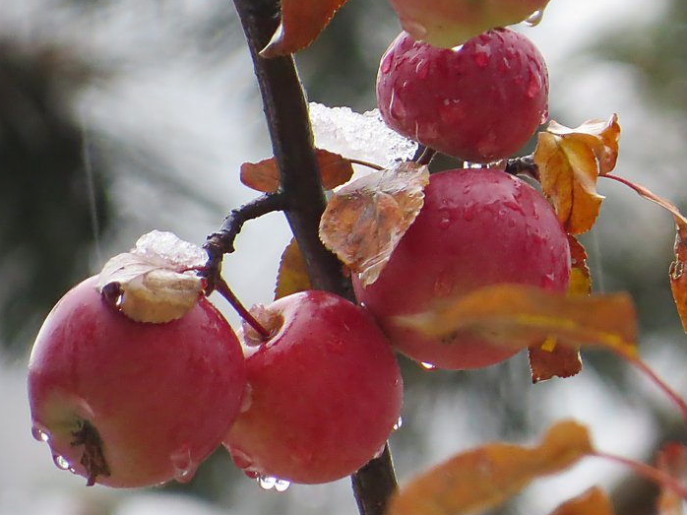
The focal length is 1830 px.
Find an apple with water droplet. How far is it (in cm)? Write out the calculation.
Position in the image: (133, 389)
Edges: (28, 380), (243, 400)
Apparent size = sqrt((243 - 28)^2 + (400 - 380)^2) = 216 px
Physical size: about 5.3 cm
Depth = focal length * physical size / apparent size = 1830 * 5.3 / 216 = 44.9 cm
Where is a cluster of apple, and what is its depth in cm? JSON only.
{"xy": [319, 334], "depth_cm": 45.8}
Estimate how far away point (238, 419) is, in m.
0.469
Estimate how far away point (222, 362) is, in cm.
44.9
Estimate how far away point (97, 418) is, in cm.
44.3
